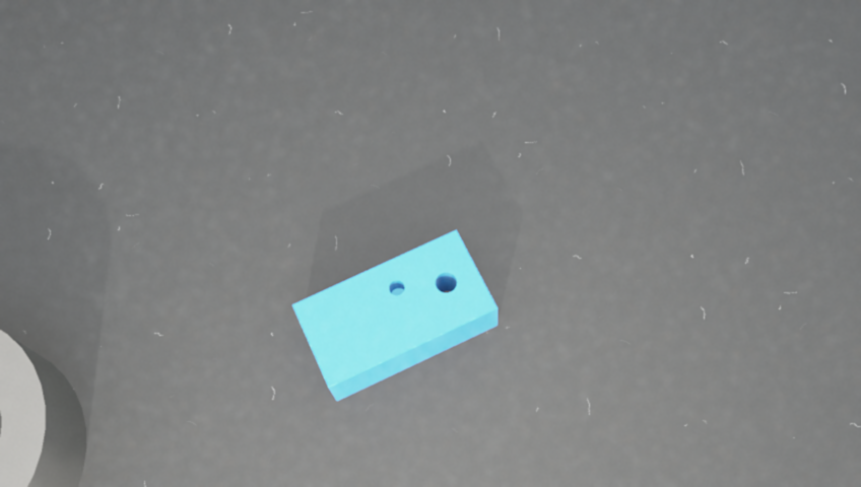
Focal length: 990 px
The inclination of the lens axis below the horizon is 68 deg.
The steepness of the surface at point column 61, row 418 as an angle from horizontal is 90 deg.
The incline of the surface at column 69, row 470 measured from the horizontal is 90 deg.
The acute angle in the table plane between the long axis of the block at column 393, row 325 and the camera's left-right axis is 25 deg.
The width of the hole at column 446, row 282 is 0.4 inches.
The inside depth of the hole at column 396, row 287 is 0.5 inches.
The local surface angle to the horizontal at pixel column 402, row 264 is 0 deg.
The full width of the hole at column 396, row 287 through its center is 0.3 inches.
